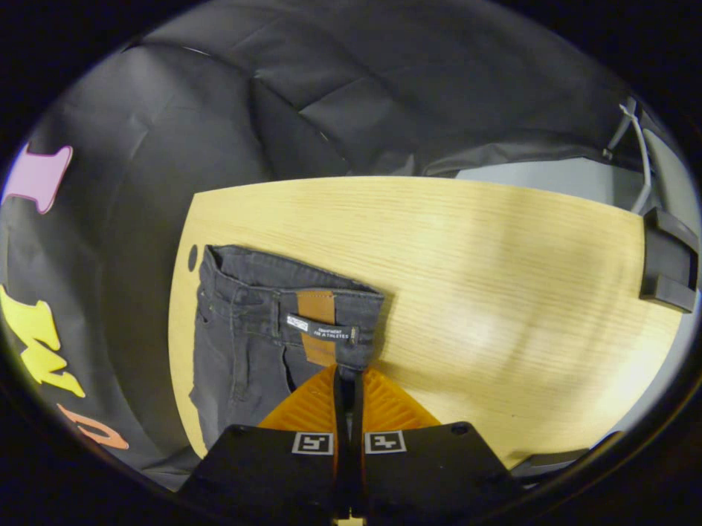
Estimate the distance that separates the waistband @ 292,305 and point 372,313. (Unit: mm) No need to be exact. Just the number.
69
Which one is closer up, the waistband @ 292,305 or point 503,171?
waistband @ 292,305
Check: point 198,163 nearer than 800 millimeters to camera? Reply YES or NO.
YES
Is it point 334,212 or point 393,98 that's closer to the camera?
point 334,212
